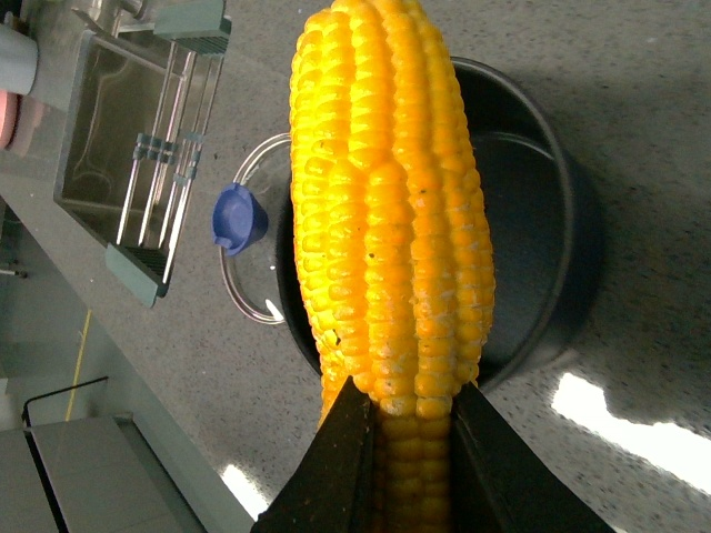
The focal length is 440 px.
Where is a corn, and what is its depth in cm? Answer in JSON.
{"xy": [393, 244], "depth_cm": 8.2}
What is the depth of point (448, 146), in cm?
8.7
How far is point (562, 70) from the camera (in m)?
0.24
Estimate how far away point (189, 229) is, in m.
0.52
